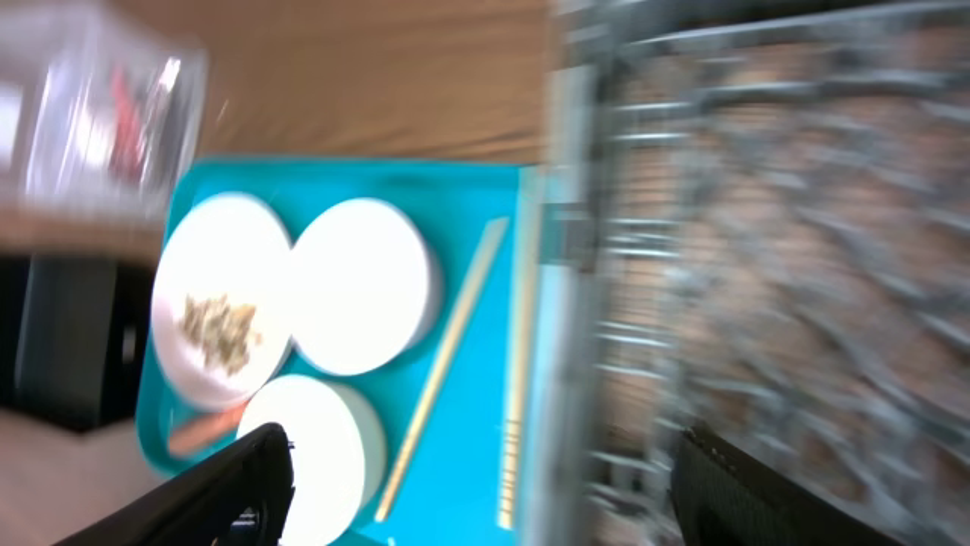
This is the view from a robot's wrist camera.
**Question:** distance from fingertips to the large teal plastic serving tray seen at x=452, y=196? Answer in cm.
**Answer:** Looks like 28.9 centimetres.

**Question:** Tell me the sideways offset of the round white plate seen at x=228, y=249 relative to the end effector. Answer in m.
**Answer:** It's 0.238 metres left.

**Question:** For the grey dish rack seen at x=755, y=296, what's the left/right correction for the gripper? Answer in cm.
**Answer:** About 15.3 centimetres right.

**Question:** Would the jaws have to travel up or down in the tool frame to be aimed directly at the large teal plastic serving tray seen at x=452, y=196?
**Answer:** Go down.

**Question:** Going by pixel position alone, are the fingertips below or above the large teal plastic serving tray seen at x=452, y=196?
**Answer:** In the shot, the fingertips are below the large teal plastic serving tray seen at x=452, y=196.

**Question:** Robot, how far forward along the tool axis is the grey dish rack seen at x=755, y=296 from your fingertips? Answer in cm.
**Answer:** 17.4 centimetres in the pointing direction.

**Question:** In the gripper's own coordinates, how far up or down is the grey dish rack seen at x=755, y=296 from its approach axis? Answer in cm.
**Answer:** The gripper should go 5.6 centimetres down.

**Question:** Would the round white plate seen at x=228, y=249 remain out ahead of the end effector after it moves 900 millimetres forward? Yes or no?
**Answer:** No.

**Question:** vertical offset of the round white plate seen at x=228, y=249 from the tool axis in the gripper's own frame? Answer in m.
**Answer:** Move the gripper 0.101 metres down.

